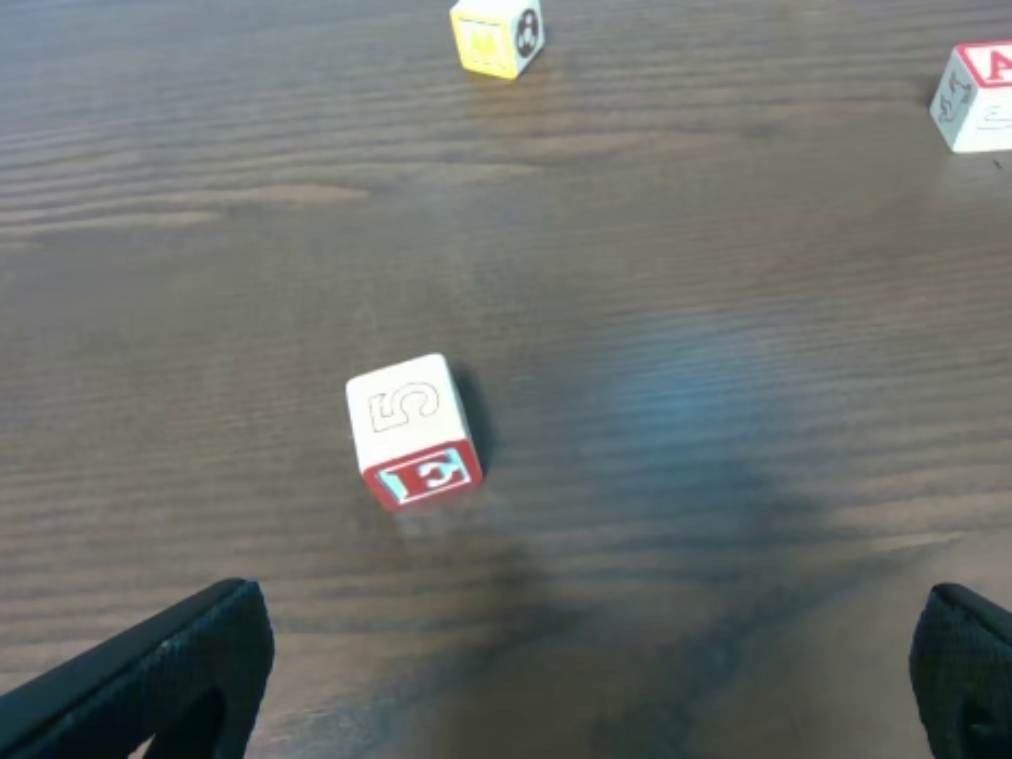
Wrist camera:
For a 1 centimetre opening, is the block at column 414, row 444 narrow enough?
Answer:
no
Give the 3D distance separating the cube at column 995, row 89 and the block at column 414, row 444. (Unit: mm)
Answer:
~249 millimetres
